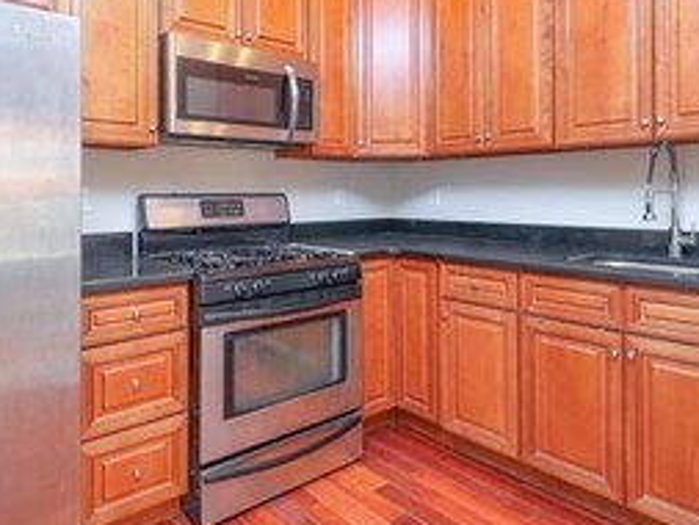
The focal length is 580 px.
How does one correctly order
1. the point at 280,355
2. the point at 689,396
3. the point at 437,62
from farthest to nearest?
the point at 437,62, the point at 280,355, the point at 689,396

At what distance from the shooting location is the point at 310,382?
8.09 ft

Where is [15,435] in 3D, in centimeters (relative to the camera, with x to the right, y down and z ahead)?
(-88, 43, 157)

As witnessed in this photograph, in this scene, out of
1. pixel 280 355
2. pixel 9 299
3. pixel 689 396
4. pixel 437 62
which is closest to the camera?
pixel 9 299

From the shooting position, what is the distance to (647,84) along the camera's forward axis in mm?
2154

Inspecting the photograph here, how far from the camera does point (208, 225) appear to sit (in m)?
2.75

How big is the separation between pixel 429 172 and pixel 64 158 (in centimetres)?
231

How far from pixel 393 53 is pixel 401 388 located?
1.70 m

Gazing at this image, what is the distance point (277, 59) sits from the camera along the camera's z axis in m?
2.49

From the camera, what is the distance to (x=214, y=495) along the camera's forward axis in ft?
7.14

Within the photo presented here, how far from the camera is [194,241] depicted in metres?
2.75

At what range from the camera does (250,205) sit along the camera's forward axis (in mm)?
2927

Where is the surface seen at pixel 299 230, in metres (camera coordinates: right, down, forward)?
(-0.29, -0.21, 3.23)

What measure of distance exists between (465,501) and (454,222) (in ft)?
5.19

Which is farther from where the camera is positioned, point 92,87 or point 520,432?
point 520,432

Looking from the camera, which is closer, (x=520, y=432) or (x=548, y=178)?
(x=520, y=432)

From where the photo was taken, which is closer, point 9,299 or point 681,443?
point 9,299

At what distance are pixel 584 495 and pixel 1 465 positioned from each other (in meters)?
1.96

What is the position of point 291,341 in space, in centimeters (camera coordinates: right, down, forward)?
(-24, 29, 238)

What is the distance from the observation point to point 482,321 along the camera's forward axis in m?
2.54

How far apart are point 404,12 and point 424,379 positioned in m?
1.86

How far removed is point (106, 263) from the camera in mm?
2295

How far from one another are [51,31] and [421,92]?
1888mm
